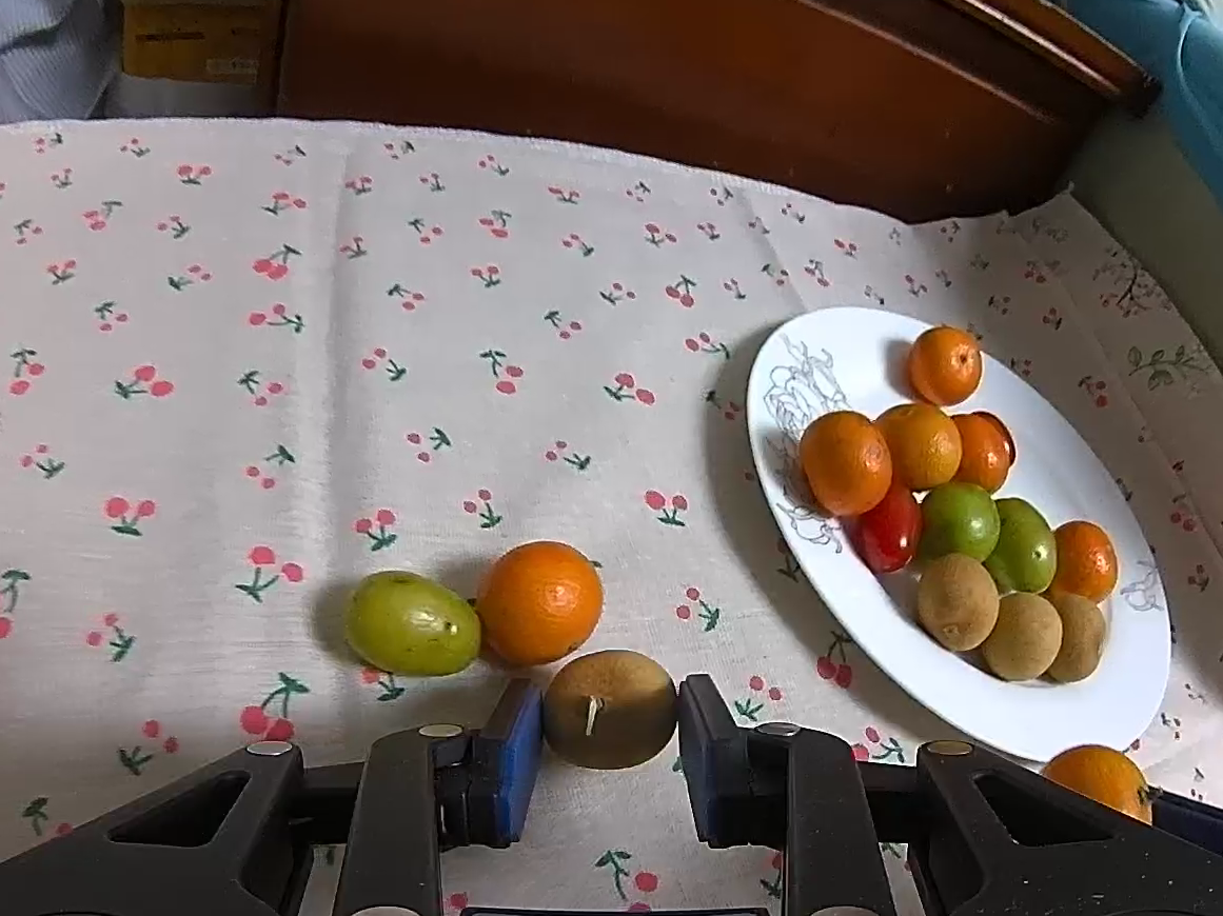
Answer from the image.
If the brown kiwi seen at (x=609, y=708) is struck on the side facing toward the green fruit seen at (x=412, y=622), which way does it get knocked from the camera's view, right or left? right
If the photo is rotated 180 degrees, on which side of the brown kiwi seen at (x=609, y=708) does the green fruit seen at (x=412, y=622) appear, left or right? right
